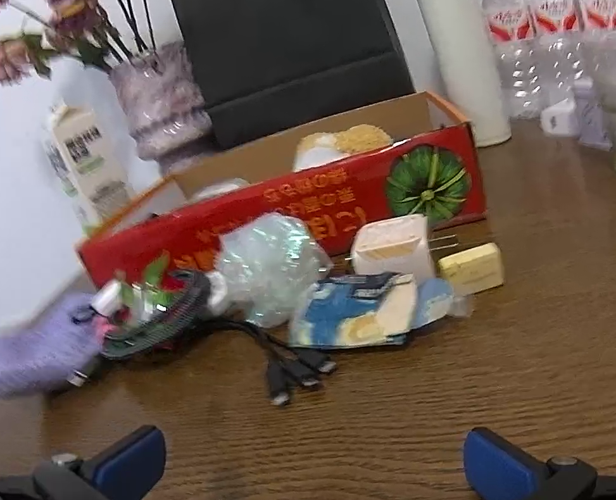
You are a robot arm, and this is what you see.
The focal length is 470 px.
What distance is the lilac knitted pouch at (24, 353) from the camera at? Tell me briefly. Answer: It's roughly 0.291 metres from the lens.
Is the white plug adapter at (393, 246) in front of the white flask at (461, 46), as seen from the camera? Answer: Yes
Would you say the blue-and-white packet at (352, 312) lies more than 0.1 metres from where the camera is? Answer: Yes
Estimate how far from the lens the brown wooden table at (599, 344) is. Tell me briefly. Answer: Estimated at 0.172 metres.
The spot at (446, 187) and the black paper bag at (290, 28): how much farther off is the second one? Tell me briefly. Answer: The gap is 0.208 metres.
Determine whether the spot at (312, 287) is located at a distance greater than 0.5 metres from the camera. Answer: No
